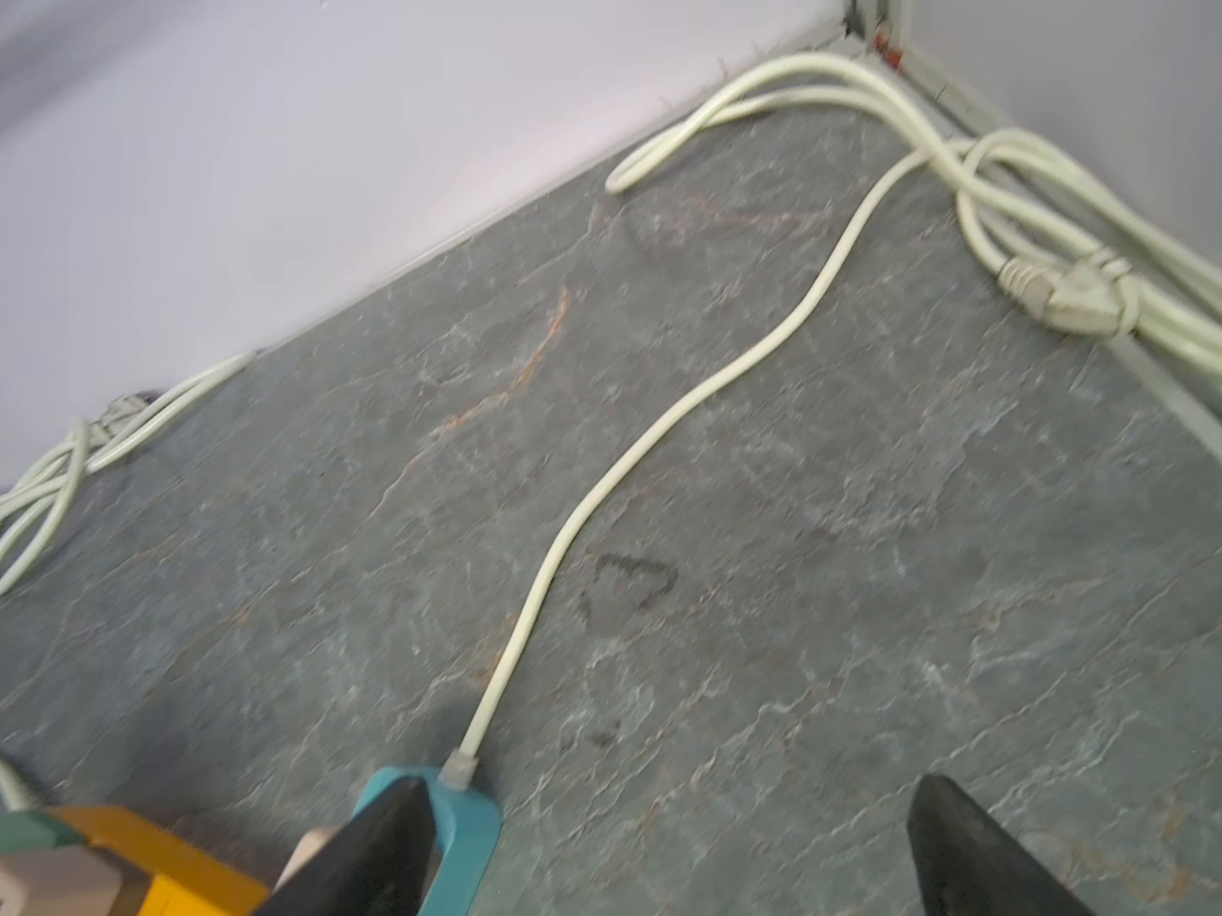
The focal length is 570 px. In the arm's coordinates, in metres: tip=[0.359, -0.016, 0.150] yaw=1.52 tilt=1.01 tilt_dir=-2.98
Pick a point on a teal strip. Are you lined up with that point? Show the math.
Teal strip: pixel (456, 838)
Spot straight below the gripper: (783, 813)
Offset right in the picture ≈ -0.117 m
Offset up in the picture ≈ -0.006 m
Picture right, in the arm's axes = (cos(yaw), sin(yaw)) = (cos(1.52), sin(1.52)) = (0.051, 0.999)
Picture up, in the arm's axes = (-sin(yaw), cos(yaw)) = (-0.999, 0.051)
Move = offset right · picture right + offset up · picture up = -0.117 · (0.051, 0.999) + (-0.006) · (-0.999, 0.051) = (0.000, -0.117) m
New position = tip + move = (0.359, -0.016) + (0.000, -0.117) = (0.359, -0.133) m
Distance to move = √(0.000² + (-0.117)²) = 0.117 m
Lined up (within 0.02 m)? 0.117 ≥ 0.02, so no
